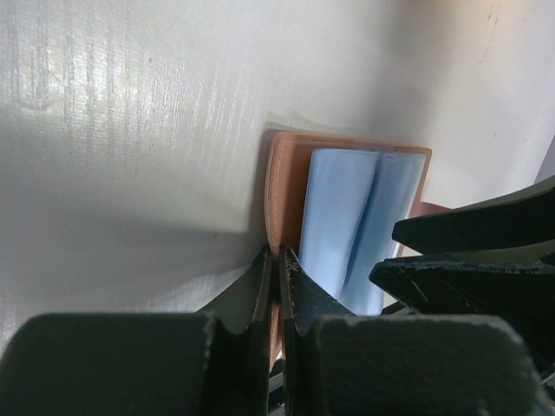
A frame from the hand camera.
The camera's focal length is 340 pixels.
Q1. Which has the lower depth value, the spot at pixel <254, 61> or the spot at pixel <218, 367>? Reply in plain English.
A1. Between the spot at pixel <254, 61> and the spot at pixel <218, 367>, the one that comes first in depth is the spot at pixel <218, 367>.

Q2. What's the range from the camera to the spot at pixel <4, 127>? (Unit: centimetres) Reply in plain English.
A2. The scene depth at the spot at pixel <4, 127> is 7.3 cm.

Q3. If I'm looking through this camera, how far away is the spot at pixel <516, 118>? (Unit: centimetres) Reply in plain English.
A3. The z-distance from the camera to the spot at pixel <516, 118> is 38.2 cm.

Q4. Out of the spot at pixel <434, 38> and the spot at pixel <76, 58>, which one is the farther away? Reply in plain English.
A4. Looking at the spot at pixel <434, 38> and the spot at pixel <76, 58>, the one further back is the spot at pixel <434, 38>.

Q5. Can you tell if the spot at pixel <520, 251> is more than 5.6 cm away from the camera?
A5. yes

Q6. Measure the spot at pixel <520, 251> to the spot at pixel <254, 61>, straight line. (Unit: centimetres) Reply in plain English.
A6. distance from the spot at pixel <520, 251> to the spot at pixel <254, 61> is roughly 12.8 cm

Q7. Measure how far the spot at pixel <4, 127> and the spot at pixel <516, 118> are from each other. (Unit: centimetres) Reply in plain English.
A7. The 3D distance between the spot at pixel <4, 127> and the spot at pixel <516, 118> comes to 45.9 cm.

